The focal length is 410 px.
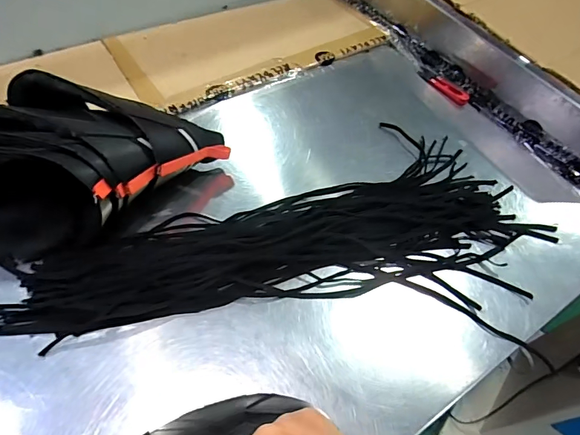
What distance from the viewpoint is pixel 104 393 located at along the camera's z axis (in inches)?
15.26

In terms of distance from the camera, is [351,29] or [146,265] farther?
[351,29]

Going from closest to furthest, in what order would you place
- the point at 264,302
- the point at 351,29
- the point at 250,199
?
1. the point at 264,302
2. the point at 250,199
3. the point at 351,29

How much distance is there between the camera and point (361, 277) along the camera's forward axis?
458mm

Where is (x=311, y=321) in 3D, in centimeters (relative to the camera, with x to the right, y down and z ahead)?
(2.3, 10.9, 43.1)

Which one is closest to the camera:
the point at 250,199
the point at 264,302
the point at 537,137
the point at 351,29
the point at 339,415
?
the point at 339,415

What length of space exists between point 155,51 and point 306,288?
467 mm

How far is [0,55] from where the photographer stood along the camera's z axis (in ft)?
2.38

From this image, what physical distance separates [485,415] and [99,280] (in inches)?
38.73

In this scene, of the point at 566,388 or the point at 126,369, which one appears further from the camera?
the point at 566,388

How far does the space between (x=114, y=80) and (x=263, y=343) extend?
0.45 metres

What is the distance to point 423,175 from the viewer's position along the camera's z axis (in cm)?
54.0

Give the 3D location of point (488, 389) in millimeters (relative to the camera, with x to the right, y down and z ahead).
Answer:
(488, 421, 982)

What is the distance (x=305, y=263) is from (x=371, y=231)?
0.09 metres

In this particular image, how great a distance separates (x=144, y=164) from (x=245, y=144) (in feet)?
0.52

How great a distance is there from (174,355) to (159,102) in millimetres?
358

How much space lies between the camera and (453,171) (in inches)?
21.76

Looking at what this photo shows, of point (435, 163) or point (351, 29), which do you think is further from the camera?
point (351, 29)

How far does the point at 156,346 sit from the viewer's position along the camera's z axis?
0.41 m

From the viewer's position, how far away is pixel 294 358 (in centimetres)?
41.4

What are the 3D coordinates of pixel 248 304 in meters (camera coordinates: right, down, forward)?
(-0.043, 0.092, 0.438)

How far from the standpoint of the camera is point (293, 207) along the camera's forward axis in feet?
1.64

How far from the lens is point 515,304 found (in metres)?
0.46
